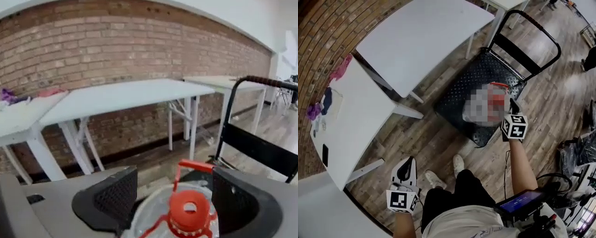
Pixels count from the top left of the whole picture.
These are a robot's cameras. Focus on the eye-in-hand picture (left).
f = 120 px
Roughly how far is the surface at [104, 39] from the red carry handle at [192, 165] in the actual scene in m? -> roughly 0.990 meters
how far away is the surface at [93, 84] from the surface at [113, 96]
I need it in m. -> About 0.455 meters.
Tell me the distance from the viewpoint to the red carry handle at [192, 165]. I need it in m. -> The red carry handle at [192, 165] sits about 0.221 meters away.
